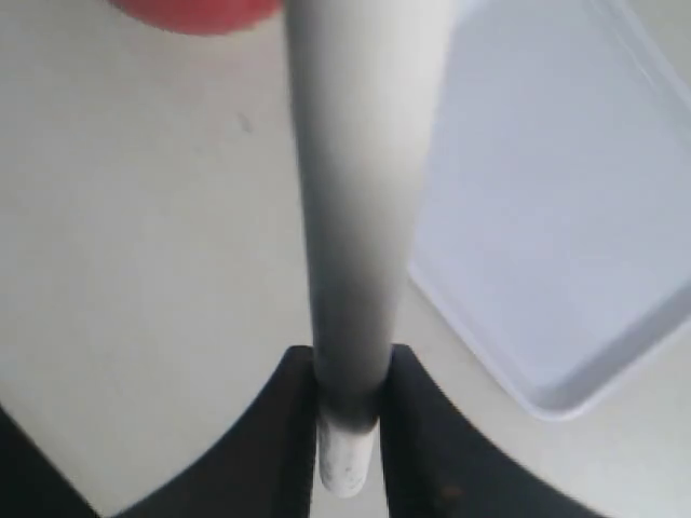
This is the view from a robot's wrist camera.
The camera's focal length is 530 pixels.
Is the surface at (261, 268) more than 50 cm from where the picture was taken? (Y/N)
N
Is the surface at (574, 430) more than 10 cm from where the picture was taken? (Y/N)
Y
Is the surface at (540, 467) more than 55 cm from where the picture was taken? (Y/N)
N
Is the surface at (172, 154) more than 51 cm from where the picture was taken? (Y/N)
N
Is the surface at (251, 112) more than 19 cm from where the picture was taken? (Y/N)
Y
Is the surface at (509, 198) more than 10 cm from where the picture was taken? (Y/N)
Y
